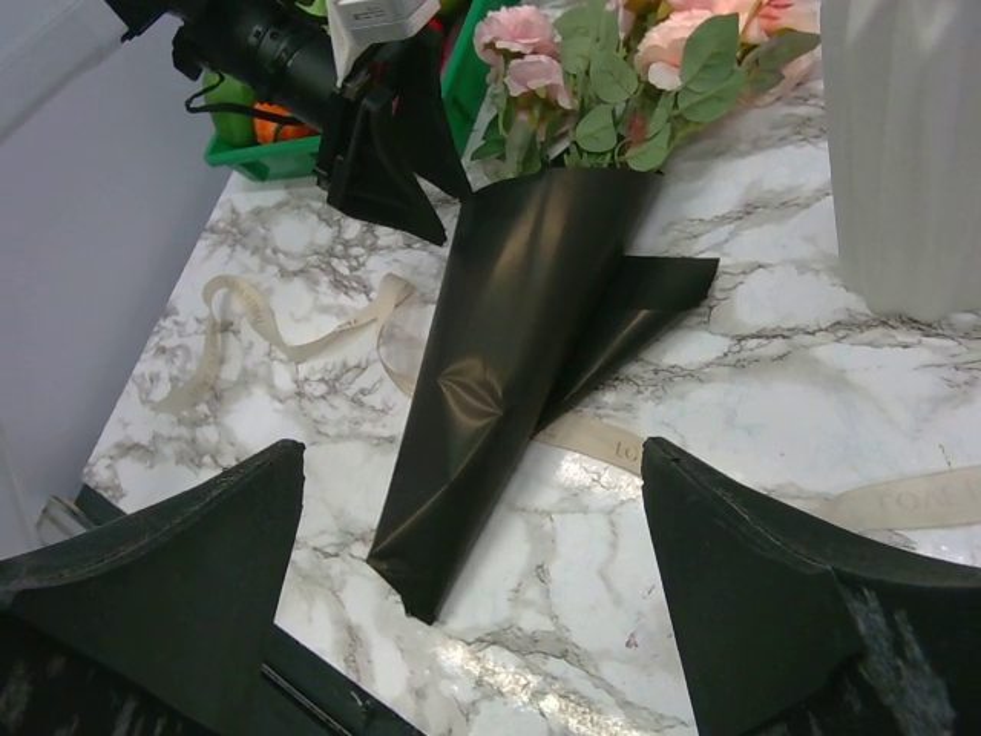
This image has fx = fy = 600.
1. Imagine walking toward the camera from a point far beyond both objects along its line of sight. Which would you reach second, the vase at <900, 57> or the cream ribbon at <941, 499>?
The vase
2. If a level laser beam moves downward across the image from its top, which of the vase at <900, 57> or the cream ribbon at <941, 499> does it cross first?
The vase
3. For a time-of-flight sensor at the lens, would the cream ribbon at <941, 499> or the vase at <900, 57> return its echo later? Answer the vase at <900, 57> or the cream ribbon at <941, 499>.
The cream ribbon
